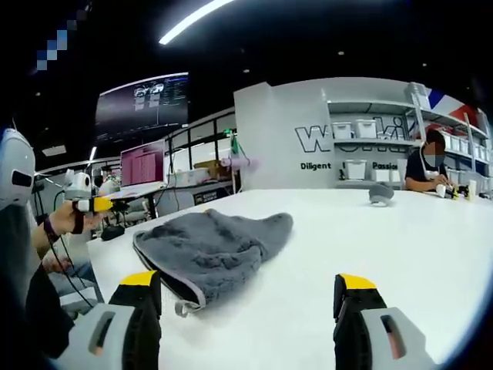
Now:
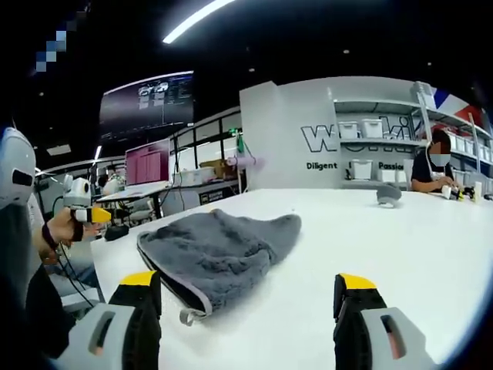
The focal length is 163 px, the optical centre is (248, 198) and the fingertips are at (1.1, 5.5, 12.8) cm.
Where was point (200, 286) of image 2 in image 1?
[195, 280]
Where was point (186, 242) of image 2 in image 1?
[180, 240]
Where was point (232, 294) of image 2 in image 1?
[224, 288]
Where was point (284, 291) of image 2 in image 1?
[276, 286]
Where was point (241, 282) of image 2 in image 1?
[233, 276]
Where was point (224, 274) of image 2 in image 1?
[217, 269]
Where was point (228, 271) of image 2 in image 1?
[221, 266]
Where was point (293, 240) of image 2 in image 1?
[285, 237]
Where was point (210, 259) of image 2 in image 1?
[204, 256]
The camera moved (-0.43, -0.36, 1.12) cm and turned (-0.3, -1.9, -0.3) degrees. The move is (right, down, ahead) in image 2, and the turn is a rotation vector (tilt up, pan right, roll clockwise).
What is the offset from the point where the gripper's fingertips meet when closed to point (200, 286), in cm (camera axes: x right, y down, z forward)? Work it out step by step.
Same point in image 1: (195, 280)
Lens distortion: too large to triangulate
Depth ≈ 15.8 cm
Right of the camera ≈ -5.3 cm
Down from the camera ≈ 9.9 cm
Offset = (right, down, depth) - fingertips = (-5.3, 9.9, 15.8) - (1.1, 5.5, 12.8) = (-6.4, 4.4, 3.0) cm
Is that point where the fingertips would close? no
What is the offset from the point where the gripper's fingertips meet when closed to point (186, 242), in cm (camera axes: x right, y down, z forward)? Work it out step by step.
Same point in image 1: (180, 240)
Lens distortion: small
Corrected for the turn = (180, 240) rotated by (0.3, 1.9, 0.3) degrees = (186, 238)
Shift in y = 238 - 242 = -4 px, too small to triangulate
Depth ≈ 32.3 cm
Right of the camera ≈ -13.3 cm
Down from the camera ≈ 9.5 cm
Offset = (right, down, depth) - fingertips = (-13.3, 9.5, 32.3) - (1.1, 5.5, 12.8) = (-14.4, 4.0, 19.5) cm
Is that point where the fingertips would close? no
